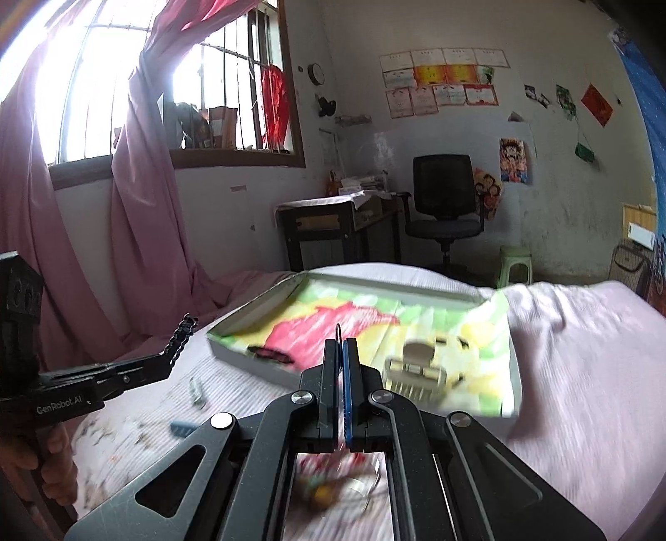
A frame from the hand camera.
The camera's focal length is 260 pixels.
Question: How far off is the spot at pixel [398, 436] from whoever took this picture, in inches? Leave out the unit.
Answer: 2.3

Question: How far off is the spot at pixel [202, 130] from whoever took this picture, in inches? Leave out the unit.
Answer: 31.5

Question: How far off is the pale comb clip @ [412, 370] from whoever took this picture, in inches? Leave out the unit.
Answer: 8.7

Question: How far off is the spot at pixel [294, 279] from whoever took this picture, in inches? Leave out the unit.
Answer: 17.9

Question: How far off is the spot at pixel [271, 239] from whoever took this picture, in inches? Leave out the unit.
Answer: 46.0

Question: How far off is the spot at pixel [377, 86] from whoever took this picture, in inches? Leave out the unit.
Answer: 67.4

